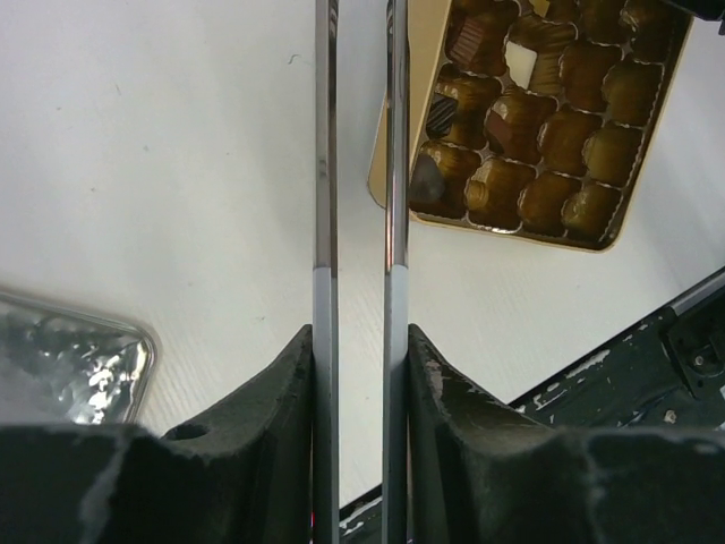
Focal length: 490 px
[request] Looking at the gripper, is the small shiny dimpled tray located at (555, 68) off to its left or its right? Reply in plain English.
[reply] The answer is right.
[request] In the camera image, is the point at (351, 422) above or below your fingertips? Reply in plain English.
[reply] The point at (351, 422) appears below the fingertips in the camera image.
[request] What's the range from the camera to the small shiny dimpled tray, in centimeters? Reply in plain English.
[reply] Approximately 36 cm.
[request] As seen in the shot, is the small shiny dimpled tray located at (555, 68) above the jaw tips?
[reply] Yes.
